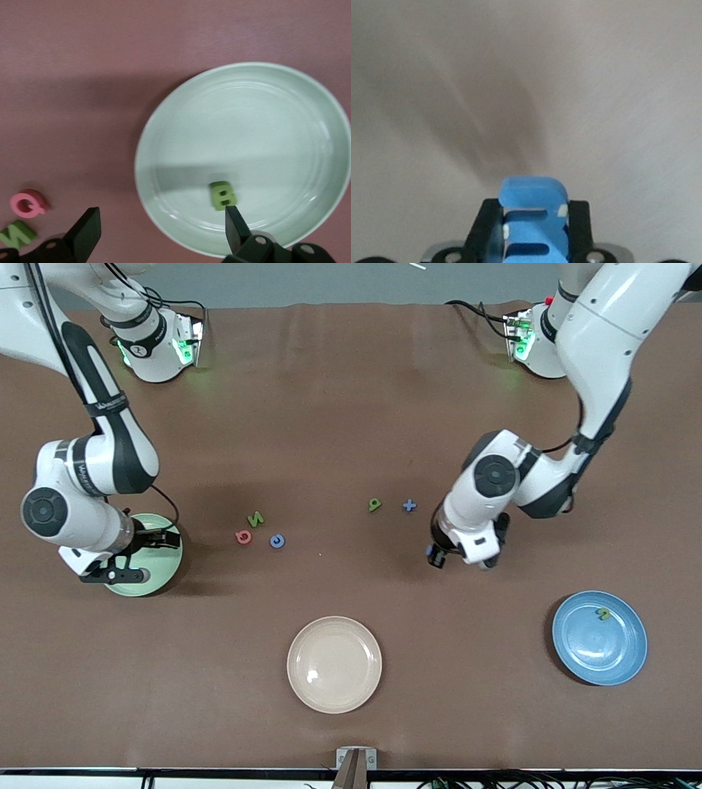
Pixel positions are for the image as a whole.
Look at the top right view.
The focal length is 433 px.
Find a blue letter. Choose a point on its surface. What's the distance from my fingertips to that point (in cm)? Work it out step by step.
Where the fingertips would meet: pixel (534, 241), depth ~ 16.4 cm
Blue letter: pixel (534, 229), depth ~ 14.6 cm
Forward = object depth - fingertip depth = 14.6 - 16.4 = -1.8 cm
Right of the fingertips ~ 0.1 cm
Down from the fingertips ~ -1.1 cm
Distance = sqrt(forward**2 + right**2 + down**2) = sqrt((-1.8)**2 + 0.1**2 + (-1.1)**2) = 2.1 cm
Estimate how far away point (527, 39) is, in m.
0.181
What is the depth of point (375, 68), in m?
0.178
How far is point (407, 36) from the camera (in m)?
0.176
